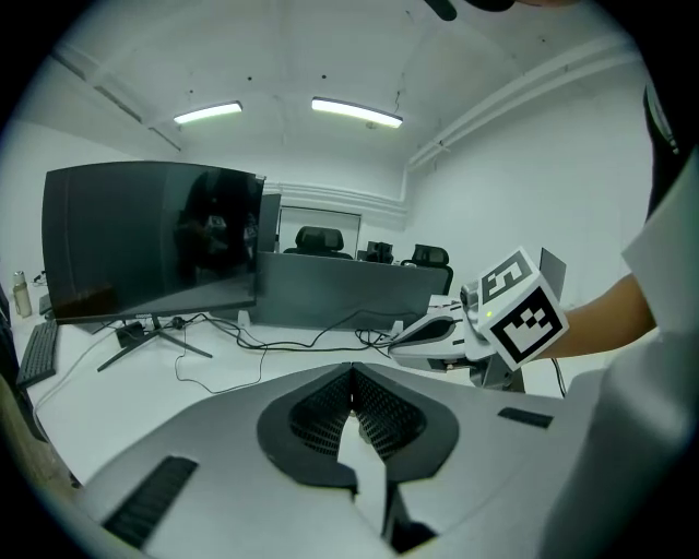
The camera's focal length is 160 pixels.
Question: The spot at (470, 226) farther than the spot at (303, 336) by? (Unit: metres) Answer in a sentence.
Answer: The spot at (470, 226) is 1.41 m farther back.

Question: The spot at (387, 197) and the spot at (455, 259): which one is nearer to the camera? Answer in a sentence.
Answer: The spot at (455, 259) is closest.

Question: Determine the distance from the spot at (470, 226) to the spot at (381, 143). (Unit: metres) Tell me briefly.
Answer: About 2.40 m.

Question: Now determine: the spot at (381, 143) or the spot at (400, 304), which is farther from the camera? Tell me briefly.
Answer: the spot at (381, 143)

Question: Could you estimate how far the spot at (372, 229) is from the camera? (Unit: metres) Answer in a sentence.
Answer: The spot at (372, 229) sits about 3.59 m away.

